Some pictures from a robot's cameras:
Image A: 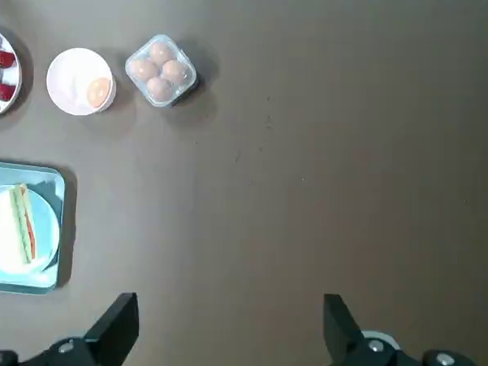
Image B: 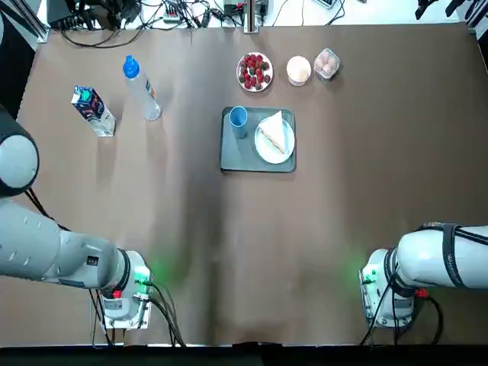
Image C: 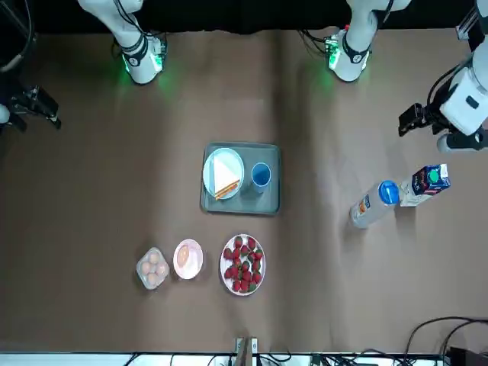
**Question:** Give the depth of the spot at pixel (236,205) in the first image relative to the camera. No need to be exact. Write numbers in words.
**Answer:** sixty-one centimetres

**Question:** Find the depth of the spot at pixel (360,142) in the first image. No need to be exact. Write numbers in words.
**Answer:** sixty centimetres

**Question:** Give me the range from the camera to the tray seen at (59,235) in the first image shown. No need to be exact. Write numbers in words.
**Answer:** sixty centimetres

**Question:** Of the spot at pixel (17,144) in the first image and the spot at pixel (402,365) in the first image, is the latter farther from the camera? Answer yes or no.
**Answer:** no

